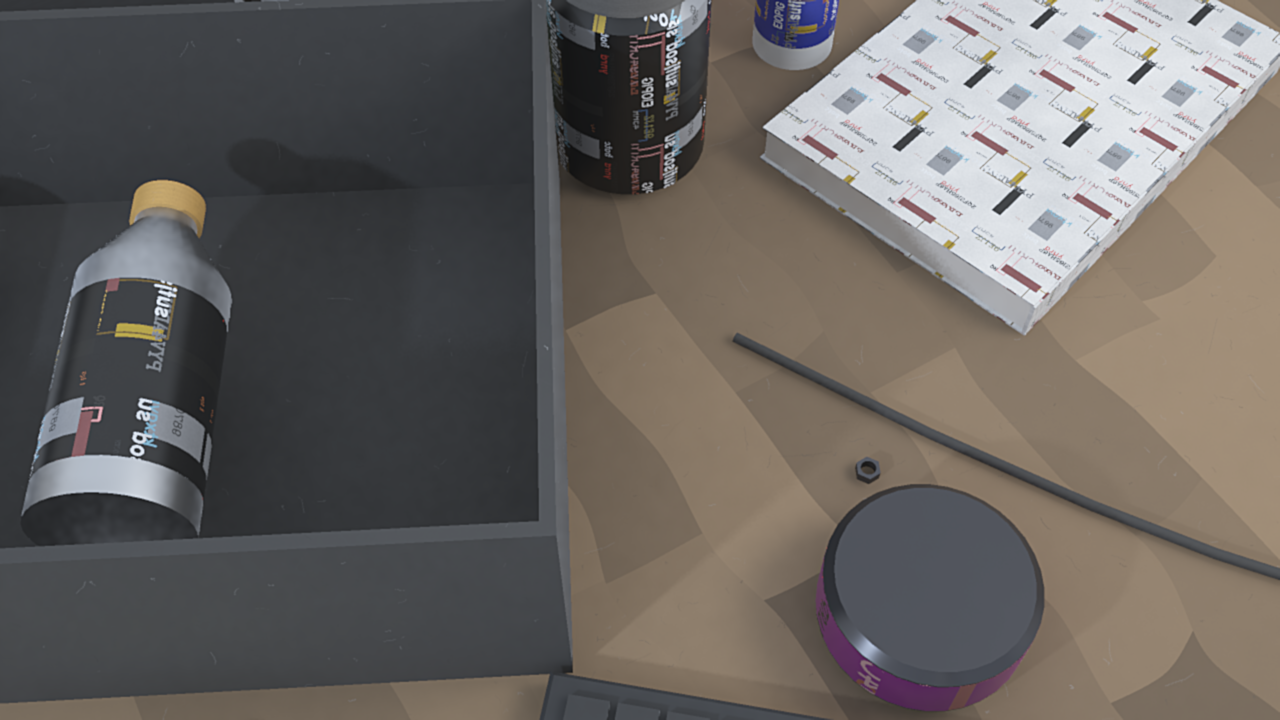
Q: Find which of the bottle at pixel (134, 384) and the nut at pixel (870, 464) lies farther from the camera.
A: The farther one is the nut.
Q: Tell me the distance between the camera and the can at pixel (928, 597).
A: Estimated at 51.4 centimeters.
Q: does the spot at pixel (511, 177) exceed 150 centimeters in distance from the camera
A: no
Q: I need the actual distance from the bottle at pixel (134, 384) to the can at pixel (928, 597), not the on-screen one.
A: Straight line: 31.0 centimeters.
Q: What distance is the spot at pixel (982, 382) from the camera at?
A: The depth is 61.0 centimeters.
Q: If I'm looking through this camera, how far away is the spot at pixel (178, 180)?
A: About 65.8 centimeters.
